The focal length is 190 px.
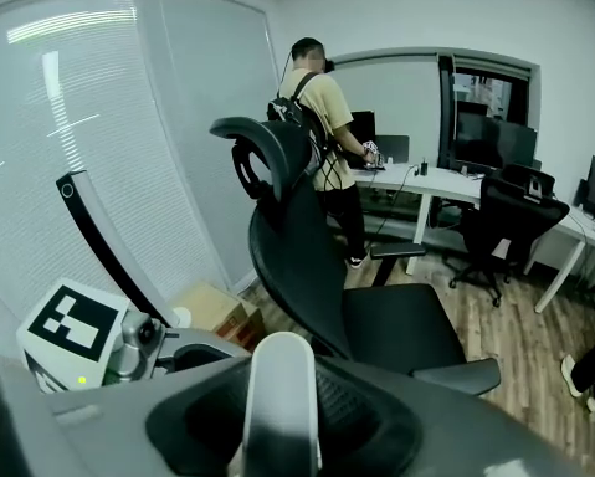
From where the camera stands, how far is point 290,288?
10.26 inches

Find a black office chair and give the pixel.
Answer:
(323, 268)

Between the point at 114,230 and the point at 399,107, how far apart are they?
2311 mm

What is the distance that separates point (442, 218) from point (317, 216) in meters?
2.322

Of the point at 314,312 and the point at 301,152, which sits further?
the point at 301,152

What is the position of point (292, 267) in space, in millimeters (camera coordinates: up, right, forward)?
(-49, -8, 311)

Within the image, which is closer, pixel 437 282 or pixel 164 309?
pixel 164 309

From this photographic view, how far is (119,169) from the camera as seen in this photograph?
0.715 metres

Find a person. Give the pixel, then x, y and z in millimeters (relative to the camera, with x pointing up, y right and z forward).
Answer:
(323,108), at (743, 155, 989)

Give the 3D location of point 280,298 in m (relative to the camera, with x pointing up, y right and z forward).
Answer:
(-0.075, -0.021, 0.225)

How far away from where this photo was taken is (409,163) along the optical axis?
171.4 cm

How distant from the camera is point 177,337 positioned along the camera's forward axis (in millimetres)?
139

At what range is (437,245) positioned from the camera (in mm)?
1716

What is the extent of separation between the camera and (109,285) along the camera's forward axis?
711 millimetres

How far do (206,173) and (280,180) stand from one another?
115.9 centimetres

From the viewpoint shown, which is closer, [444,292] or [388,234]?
[444,292]

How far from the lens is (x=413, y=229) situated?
195.9cm

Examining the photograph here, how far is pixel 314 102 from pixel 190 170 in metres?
0.836

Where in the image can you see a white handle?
(281, 393)

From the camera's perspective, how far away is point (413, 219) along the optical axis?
2.123 meters
